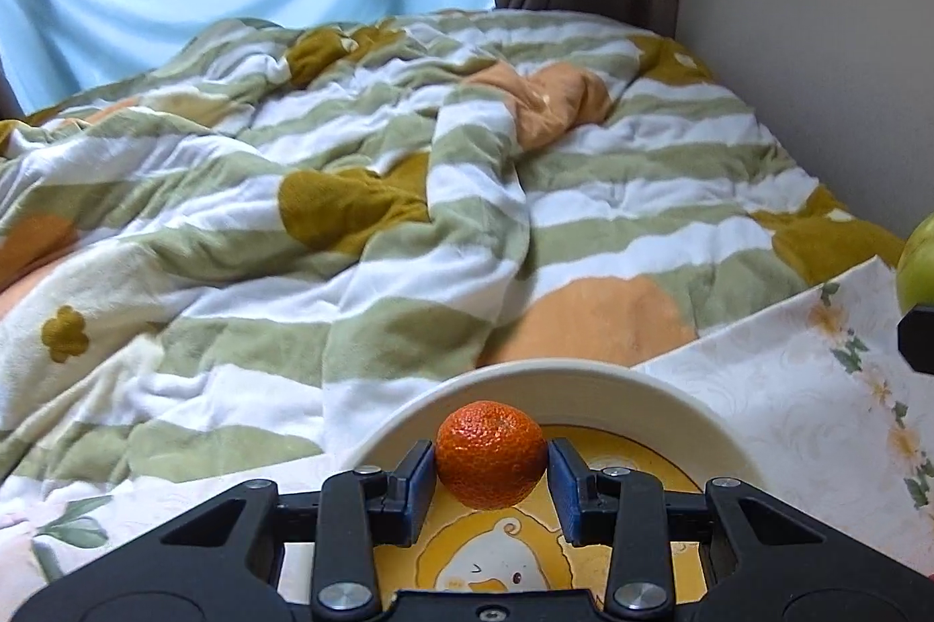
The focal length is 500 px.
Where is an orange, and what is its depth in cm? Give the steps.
Position in the image: (491, 455)
Endpoints: (446, 418), (531, 490)
Size in pixels = √((531 − 446)² + (490 − 418)²) = 111 px
Real size ≈ 2.9 cm
Depth = focal length × real size ÷ size in pixels = 500 × 2.9 ÷ 111 = 13.1 cm
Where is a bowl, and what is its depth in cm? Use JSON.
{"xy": [636, 407], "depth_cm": 20.4}
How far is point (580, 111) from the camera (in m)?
0.670
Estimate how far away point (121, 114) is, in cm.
51.7
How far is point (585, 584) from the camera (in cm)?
18.0
